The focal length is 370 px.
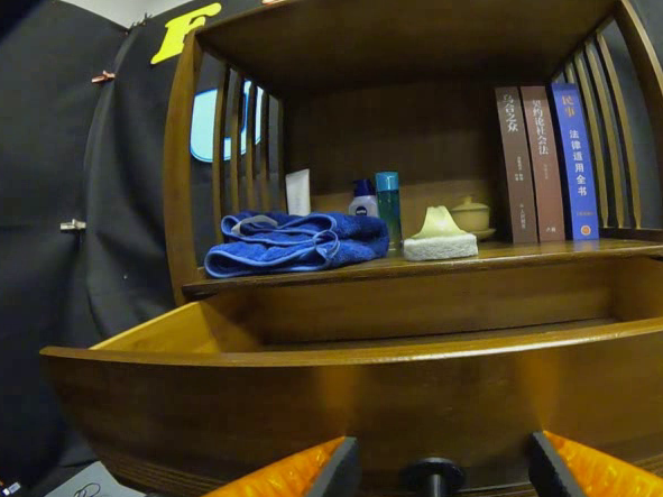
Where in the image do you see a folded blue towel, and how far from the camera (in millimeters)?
[294, 242], 386 millimeters

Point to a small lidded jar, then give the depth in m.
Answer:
(471,213), 0.525 m

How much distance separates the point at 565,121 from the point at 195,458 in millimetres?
568

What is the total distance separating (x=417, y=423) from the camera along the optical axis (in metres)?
0.12

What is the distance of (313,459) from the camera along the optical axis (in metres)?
0.11

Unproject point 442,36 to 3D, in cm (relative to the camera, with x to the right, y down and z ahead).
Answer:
(13.1, -37.4, 44.9)

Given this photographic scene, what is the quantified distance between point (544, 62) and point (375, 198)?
41.9 cm

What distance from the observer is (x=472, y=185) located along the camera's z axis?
0.62m

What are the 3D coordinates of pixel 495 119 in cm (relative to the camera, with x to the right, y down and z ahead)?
(22.5, -22.9, 47.8)

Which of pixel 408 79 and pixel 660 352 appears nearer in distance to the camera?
pixel 660 352

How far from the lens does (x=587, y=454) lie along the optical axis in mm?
82

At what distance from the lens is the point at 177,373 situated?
154 millimetres

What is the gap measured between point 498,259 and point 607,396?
0.662 feet

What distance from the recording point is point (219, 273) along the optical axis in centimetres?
41.1

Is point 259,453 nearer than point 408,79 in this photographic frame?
Yes

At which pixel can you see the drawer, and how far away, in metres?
[434, 379], 0.122 metres

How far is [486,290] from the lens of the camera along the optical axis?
38.5 cm

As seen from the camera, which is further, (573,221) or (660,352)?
(573,221)

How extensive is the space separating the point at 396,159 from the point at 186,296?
45.9 centimetres

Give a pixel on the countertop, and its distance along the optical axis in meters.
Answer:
(524, 258), 0.284 meters

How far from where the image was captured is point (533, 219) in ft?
1.46
